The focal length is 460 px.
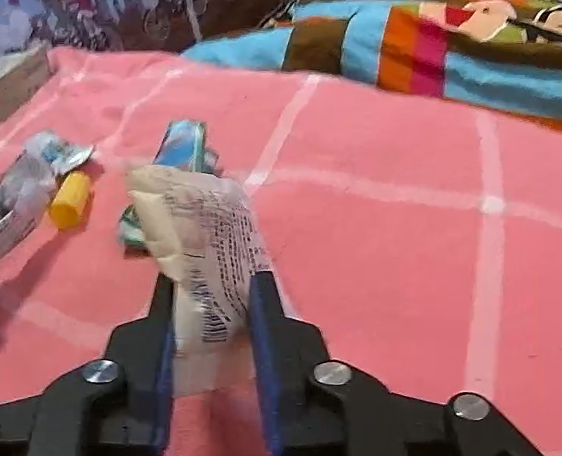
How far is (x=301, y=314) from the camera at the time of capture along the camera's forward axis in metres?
0.147

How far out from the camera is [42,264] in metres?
0.177

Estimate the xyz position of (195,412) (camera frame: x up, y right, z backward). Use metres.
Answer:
(-0.053, -0.022, -0.122)

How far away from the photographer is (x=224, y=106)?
25.7cm

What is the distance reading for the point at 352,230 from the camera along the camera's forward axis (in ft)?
0.564

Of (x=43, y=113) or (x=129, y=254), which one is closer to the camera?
(x=129, y=254)

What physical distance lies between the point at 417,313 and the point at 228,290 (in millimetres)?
68

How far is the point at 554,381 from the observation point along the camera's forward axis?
4.59 inches

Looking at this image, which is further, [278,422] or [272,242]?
[272,242]

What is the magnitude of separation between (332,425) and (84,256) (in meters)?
0.139

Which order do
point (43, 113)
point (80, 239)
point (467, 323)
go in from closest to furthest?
point (467, 323) < point (80, 239) < point (43, 113)

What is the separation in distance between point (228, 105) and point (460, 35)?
0.348 metres

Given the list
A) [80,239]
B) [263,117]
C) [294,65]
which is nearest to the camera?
[80,239]

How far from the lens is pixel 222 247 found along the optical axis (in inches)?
4.29

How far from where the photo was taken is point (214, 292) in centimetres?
10.5

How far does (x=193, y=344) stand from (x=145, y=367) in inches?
0.98

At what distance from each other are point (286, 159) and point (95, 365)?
5.93 inches

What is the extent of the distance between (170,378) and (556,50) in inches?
20.46

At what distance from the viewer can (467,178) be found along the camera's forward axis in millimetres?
187

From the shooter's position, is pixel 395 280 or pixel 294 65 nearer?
pixel 395 280

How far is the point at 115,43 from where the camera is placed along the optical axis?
95.2 centimetres

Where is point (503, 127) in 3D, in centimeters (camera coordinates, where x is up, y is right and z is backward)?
(4.8, 11.9, -21.8)

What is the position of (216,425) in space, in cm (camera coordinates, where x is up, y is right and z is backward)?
(-5.6, -1.6, -11.9)
